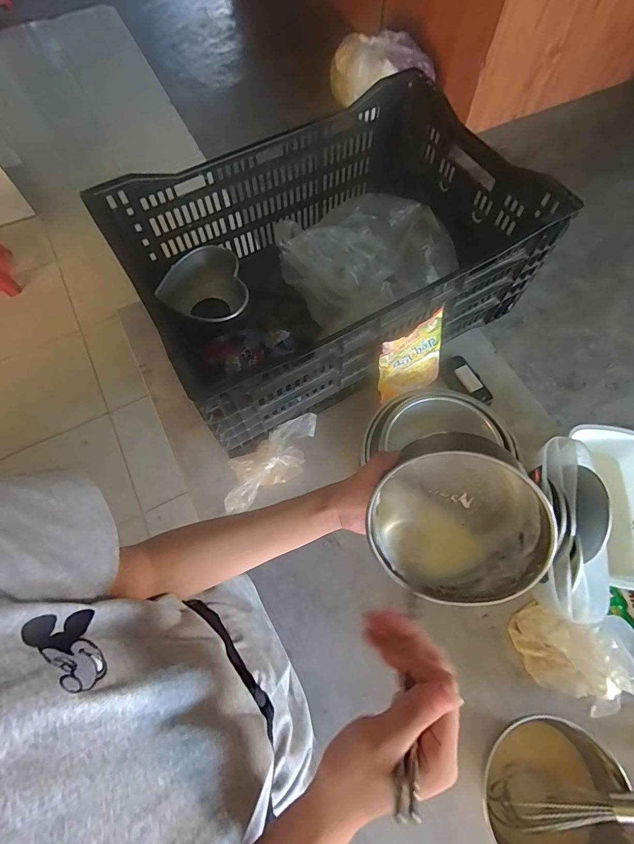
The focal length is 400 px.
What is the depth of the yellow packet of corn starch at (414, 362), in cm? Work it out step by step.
Edge pixels: (442, 308), (381, 404)
Physical size ~ 17.9 cm
Size in the image = sqrt((442 - 381)**2 + (404 - 308)**2) = 114 px
Distance = focal length * physical size / size in the image = 400 * 17.9 / 114 = 62.8 cm
